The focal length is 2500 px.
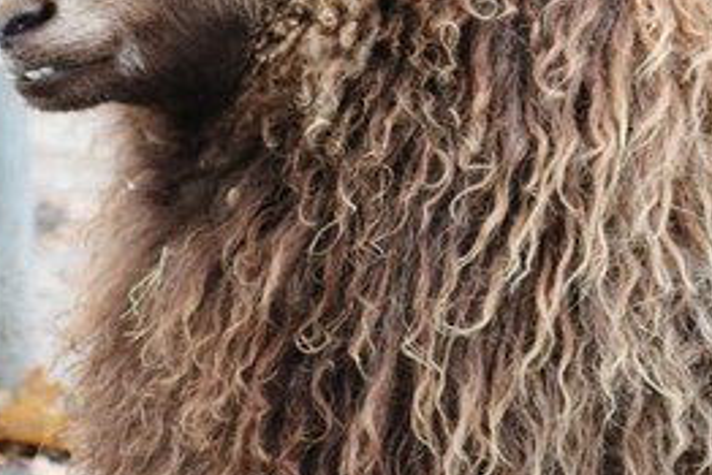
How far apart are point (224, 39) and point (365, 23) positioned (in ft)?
0.70

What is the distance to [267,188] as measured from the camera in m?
3.88

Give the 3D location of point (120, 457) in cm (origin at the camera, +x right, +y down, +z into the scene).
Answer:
(-38, 35, 408)

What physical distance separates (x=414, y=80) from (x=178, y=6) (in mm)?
373

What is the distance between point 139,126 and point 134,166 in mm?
87

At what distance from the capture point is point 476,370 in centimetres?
373

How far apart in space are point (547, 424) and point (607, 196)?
0.35 meters

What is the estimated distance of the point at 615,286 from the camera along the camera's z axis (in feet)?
12.3

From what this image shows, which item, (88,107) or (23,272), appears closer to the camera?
(88,107)

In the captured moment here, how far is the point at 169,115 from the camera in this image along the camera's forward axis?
3.98 meters

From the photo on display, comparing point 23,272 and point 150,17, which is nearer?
point 150,17

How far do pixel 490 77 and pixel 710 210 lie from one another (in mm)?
392

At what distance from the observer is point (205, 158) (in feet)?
13.0

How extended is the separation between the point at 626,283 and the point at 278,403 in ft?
1.86

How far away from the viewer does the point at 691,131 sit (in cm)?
380

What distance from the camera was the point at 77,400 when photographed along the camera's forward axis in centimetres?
428

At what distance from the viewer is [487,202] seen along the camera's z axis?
377 cm

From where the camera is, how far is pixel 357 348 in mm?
3768

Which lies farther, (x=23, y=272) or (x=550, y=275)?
(x=23, y=272)

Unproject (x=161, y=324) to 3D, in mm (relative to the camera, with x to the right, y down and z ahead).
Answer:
(-301, 135, 3925)

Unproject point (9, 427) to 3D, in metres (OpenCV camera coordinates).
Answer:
(-0.73, 0.40, 5.38)
